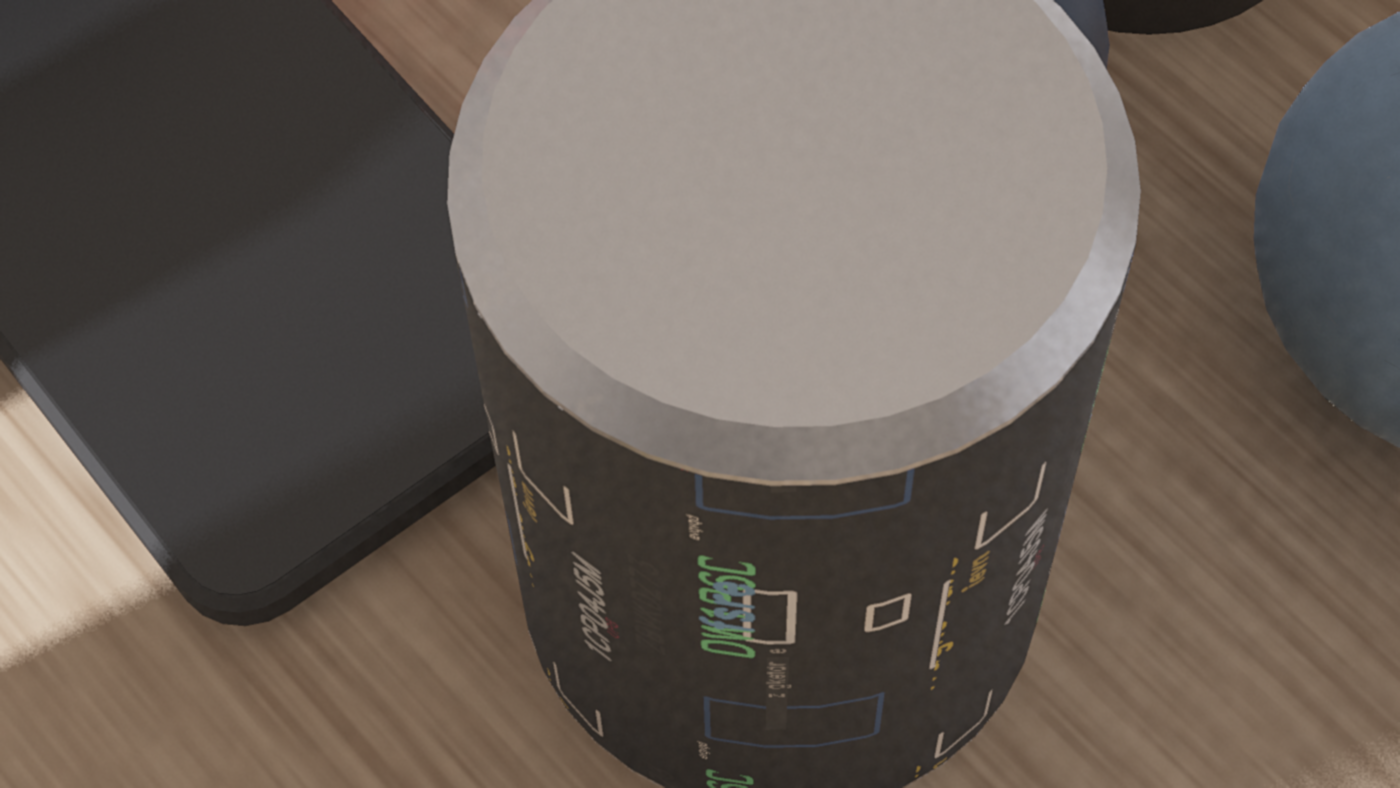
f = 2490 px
Of the can near x=789, y=362 and the spot at pixel x=1369, y=252, the one nearer the lens is the can near x=789, y=362.
The depth of the spot at pixel x=597, y=565 is 28.4 cm.
From where the picture was taken, the spot at pixel x=869, y=377 is about 25.0 cm away.
Weighing the spot at pixel x=1168, y=656 against the spot at pixel x=1040, y=319 for camera distance, the nearer is the spot at pixel x=1040, y=319.
